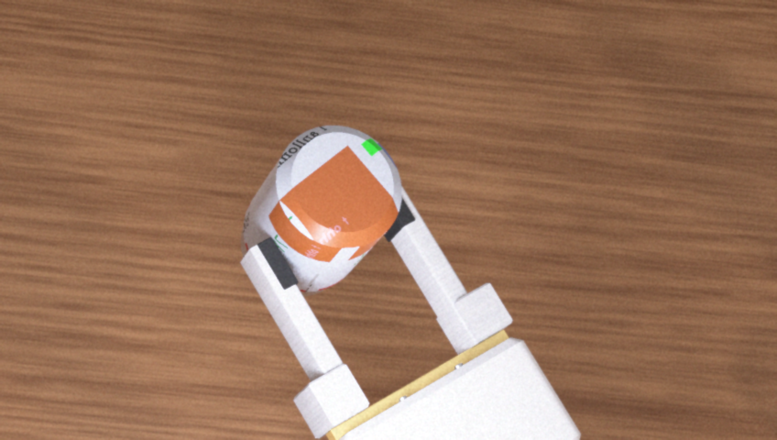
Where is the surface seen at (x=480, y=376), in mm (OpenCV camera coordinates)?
(45, 76, 832)

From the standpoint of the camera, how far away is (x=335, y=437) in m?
0.82

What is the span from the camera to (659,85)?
1.17 m

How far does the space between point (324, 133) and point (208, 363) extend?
27.0cm

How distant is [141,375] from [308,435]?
0.11 metres

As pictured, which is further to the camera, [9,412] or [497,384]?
[9,412]

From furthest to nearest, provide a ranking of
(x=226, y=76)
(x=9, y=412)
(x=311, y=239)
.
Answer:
(x=226, y=76), (x=9, y=412), (x=311, y=239)

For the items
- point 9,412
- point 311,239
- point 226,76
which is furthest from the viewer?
point 226,76

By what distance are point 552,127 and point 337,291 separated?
7.48 inches

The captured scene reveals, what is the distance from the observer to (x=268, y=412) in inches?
40.70

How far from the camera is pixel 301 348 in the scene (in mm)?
827

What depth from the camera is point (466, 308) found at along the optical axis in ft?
2.77

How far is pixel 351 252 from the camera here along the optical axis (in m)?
0.82

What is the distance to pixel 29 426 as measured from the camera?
1010 millimetres

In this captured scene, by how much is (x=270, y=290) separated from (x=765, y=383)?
401mm

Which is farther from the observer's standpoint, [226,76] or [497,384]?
[226,76]

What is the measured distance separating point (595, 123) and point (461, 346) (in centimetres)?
33.0

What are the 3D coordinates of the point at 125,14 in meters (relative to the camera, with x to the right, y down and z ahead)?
(-0.174, -0.136, 1.130)

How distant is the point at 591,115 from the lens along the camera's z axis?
1.15 metres

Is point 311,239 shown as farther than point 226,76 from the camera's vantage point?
No

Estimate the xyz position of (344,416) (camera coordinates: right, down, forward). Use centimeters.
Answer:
(-2.1, 9.3, 80.9)

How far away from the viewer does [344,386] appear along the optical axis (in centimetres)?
81.4

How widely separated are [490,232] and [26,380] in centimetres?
30.8
